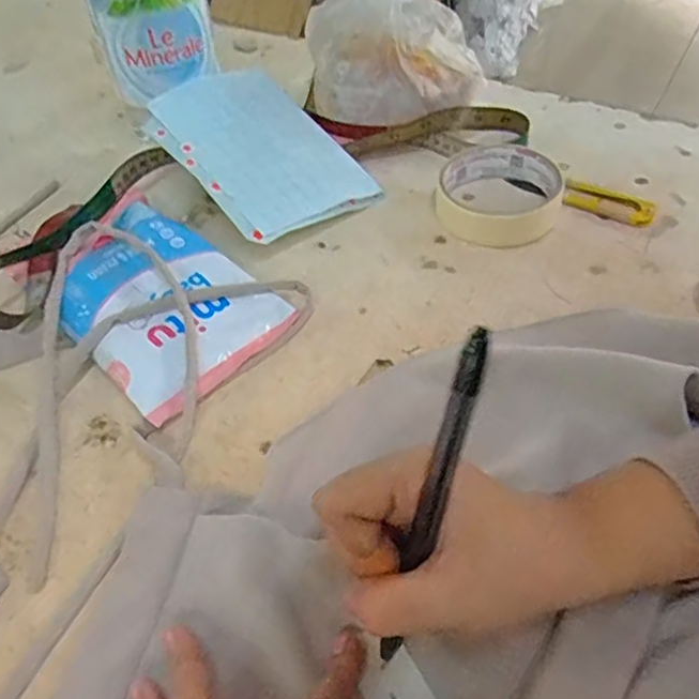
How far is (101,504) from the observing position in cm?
32.6

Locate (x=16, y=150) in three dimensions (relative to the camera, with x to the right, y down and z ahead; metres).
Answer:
(-0.277, -0.166, 0.556)

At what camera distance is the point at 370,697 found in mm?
262

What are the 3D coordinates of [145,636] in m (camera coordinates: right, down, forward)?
(-0.087, 0.122, 0.282)

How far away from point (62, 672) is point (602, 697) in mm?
214

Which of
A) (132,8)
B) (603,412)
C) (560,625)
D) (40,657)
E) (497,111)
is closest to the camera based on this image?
(560,625)

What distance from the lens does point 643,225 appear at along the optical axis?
44.6 centimetres

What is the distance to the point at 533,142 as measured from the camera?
1.715 ft

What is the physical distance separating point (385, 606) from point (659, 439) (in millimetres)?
171

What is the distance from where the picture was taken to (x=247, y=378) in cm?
37.5

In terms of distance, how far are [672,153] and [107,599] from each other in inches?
19.11

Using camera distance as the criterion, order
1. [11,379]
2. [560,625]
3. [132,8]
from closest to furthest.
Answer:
[560,625]
[11,379]
[132,8]

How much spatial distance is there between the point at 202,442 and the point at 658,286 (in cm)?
29.1

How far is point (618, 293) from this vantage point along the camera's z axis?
40.7 cm

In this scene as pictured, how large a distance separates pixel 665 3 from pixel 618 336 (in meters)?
2.195

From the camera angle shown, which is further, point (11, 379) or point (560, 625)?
point (11, 379)

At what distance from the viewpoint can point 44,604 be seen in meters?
0.296

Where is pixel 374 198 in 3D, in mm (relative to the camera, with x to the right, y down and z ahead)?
(18, -108, 477)

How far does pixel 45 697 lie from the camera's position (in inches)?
10.60

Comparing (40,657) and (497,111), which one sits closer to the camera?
(40,657)

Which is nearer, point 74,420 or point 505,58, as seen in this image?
point 74,420

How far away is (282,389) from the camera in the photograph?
1.220 ft

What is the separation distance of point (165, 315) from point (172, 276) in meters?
0.025
